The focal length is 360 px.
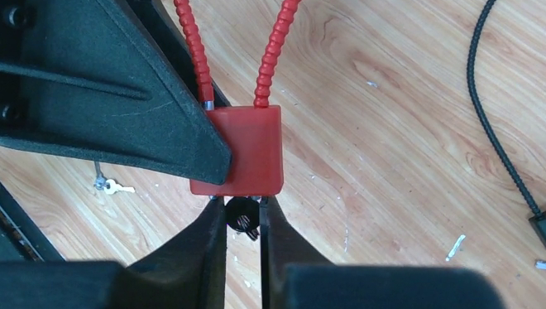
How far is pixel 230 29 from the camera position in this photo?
1.142 ft

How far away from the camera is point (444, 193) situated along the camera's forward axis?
0.307 meters

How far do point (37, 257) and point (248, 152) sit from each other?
1.322ft

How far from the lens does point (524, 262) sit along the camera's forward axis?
0.294 meters

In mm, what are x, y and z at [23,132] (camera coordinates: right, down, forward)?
(-81, -7, 112)

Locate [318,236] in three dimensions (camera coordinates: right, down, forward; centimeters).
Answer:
(4.2, 7.5, 32.8)

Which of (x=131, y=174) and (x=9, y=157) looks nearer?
(x=131, y=174)

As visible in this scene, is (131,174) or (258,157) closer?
(258,157)

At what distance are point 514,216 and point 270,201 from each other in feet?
0.855

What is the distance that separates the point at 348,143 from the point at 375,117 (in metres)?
0.033

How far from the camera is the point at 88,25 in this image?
0.108 m

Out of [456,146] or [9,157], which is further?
[9,157]

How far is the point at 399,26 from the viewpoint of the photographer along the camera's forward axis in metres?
0.316

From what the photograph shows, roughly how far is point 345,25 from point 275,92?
88mm

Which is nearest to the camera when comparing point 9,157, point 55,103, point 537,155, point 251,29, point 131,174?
point 55,103

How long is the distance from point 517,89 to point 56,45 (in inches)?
12.94

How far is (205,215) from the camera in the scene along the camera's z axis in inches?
4.50

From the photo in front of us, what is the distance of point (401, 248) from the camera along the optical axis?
31.3 centimetres

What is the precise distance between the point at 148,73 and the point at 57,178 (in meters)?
0.346

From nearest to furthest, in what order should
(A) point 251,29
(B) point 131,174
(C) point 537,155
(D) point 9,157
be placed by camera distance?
(C) point 537,155, (A) point 251,29, (B) point 131,174, (D) point 9,157

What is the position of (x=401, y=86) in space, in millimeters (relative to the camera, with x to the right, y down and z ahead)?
(113, -60, 315)

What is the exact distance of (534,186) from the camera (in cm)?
29.3

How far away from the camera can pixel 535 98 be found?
0.294m
